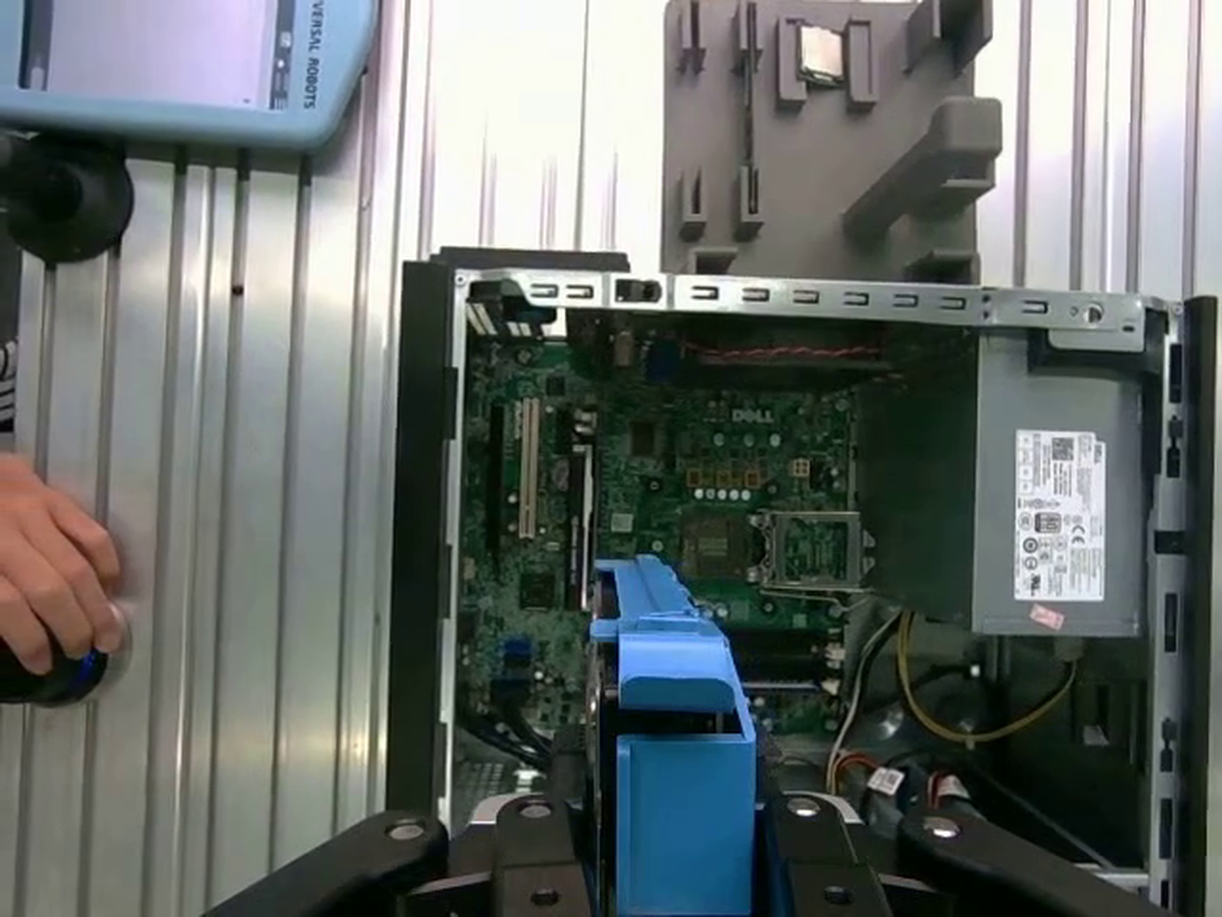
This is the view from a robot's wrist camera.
Q1. Tell me the distance between the camera and the grey power supply at [1060, 507]. Use a full sentence.
A1. The grey power supply at [1060, 507] has a depth from the camera of 344mm.

Q2. Is the grey power supply at [1060, 507] more than 280mm in width?
A2. nope

Q3. How far apart are the motherboard at [707, 497] and the grey power supply at [1060, 507] in real space, point to point? Use a full sentence.
A3. As the crow flies, the motherboard at [707, 497] to the grey power supply at [1060, 507] is 197mm.

